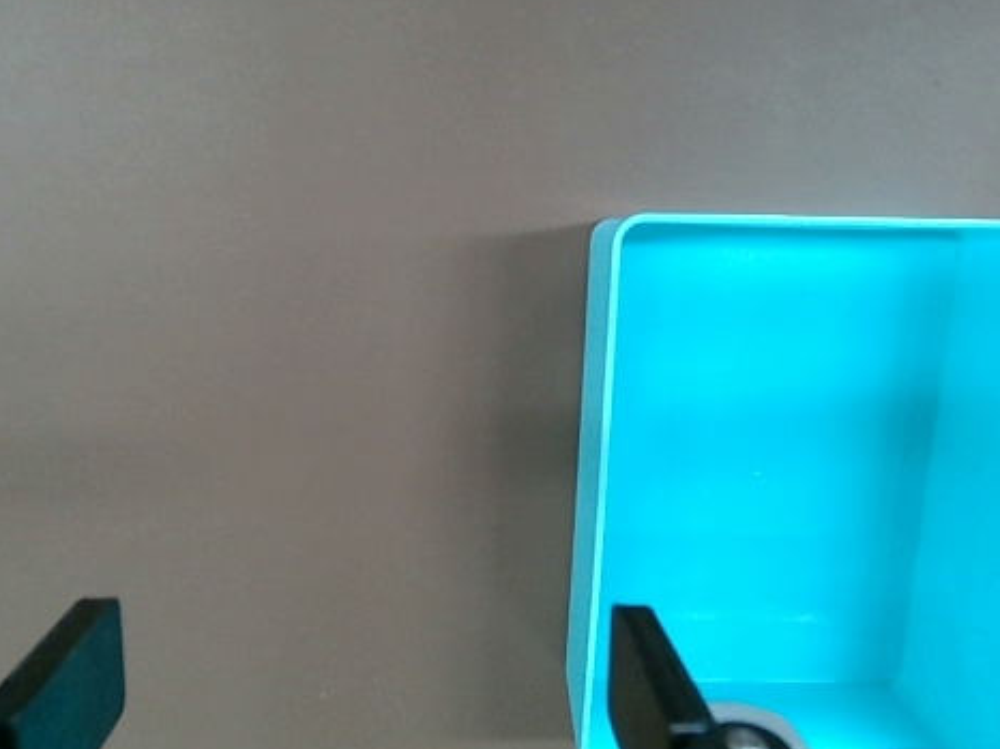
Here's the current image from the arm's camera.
<question>how far do the fingers have to go forward to get to the turquoise bin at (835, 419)
Roughly is fine.</question>
<answer>34 cm.</answer>
<question>Looking at the image, how far left or right of the fingertips is the turquoise bin? Roughly is fine.</question>
<answer>Right 26 cm.</answer>
